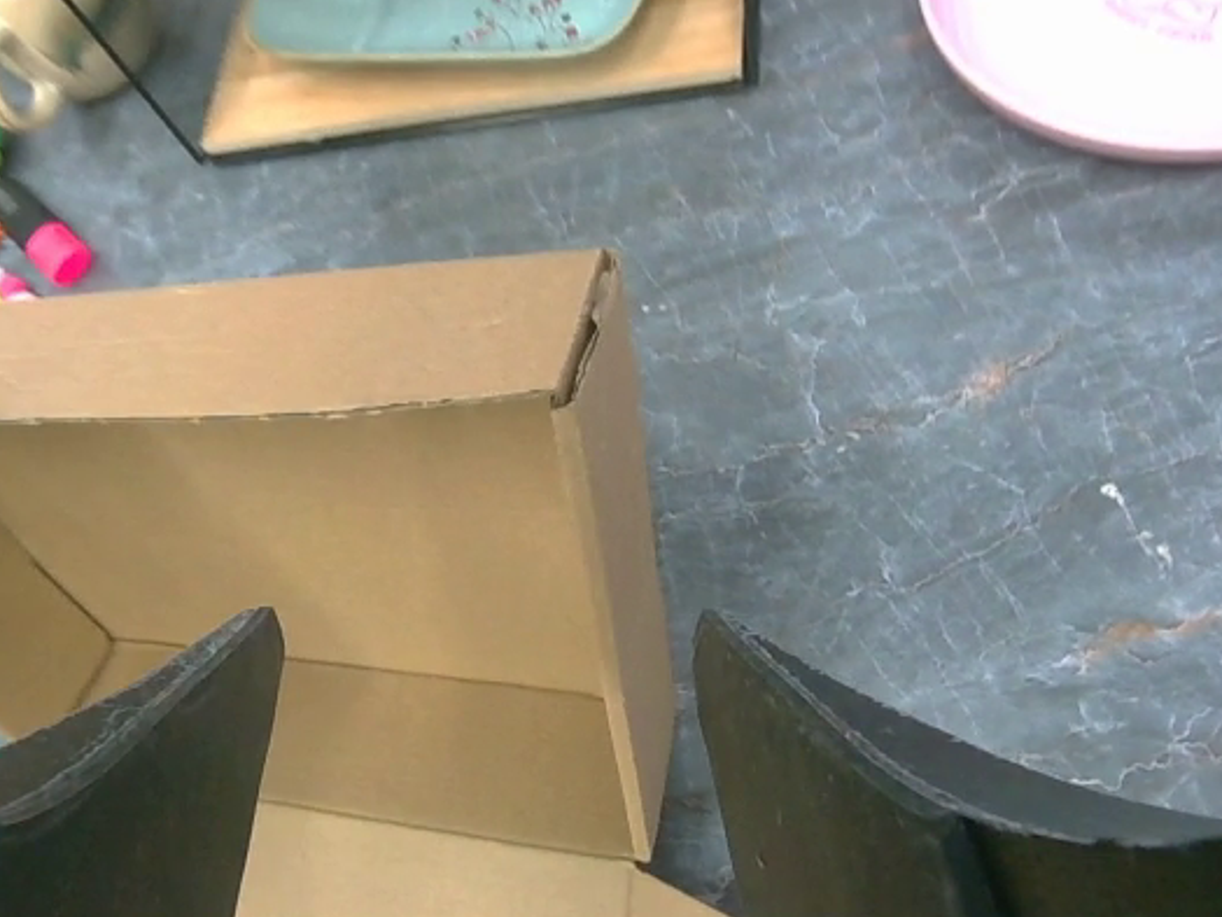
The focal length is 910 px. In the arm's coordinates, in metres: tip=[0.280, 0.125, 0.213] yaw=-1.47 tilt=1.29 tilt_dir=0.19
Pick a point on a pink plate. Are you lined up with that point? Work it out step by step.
Pink plate: pixel (1104, 45)
Where the gripper would land if it went straight down: (626, 738)
Gap right in the picture ≈ 0.198 m
Gap up in the picture ≈ 0.267 m
Picture right, in the arm's axes = (cos(yaw), sin(yaw)) = (cos(-1.47), sin(-1.47)) = (0.101, -0.995)
Picture up, in the arm's axes = (-sin(yaw), cos(yaw)) = (0.995, 0.101)
Move = gap right * picture right + gap up * picture up = 0.198 * (0.101, -0.995) + 0.267 * (0.995, 0.101) = (0.286, -0.170) m
Target = tip + move = (0.280, 0.125) + (0.286, -0.170) = (0.566, -0.045) m
Length of the move = sqrt(0.286^2 + (-0.170)^2) = 0.333 m
Lined up (within 0.02 m)? 0.333 >= 0.02, so no
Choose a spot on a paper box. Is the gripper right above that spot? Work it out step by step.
Paper box: pixel (395, 456)
Where the gripper would land if it went straight down: (626, 738)
Gap right in the picture ≈ -0.055 m
Gap up in the picture ≈ 0.079 m
Picture right, in the arm's axes = (cos(yaw), sin(yaw)) = (cos(-1.47), sin(-1.47)) = (0.101, -0.995)
Picture up, in the arm's axes = (-sin(yaw), cos(yaw)) = (0.995, 0.101)
Move = gap right * picture right + gap up * picture up = -0.055 * (0.101, -0.995) + 0.079 * (0.995, 0.101) = (0.073, 0.063) m
Target = tip + move = (0.280, 0.125) + (0.073, 0.063) = (0.353, 0.188) m
Length of the move = sqrt(0.073^2 + 0.063^2) = 0.096 m
Lined up (within 0.02 m)? 0.096 >= 0.02, so no
